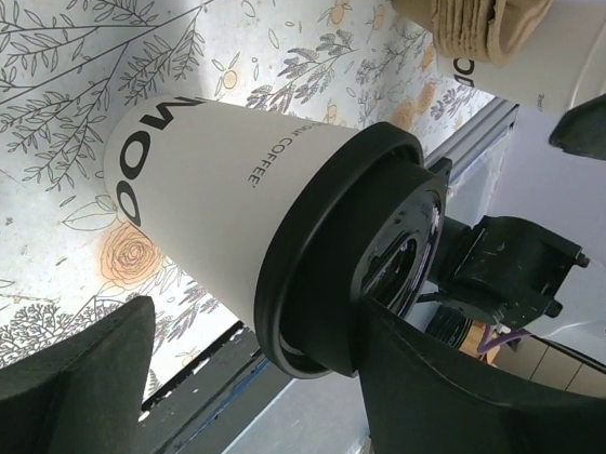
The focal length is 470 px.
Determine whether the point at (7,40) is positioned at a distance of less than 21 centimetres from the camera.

Yes.

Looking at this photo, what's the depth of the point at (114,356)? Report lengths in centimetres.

10 centimetres.

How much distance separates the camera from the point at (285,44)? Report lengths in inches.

10 inches.

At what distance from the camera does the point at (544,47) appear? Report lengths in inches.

14 inches.

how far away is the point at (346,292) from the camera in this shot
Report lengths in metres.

0.12 metres.

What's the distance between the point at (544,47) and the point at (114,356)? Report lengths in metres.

0.37 metres.

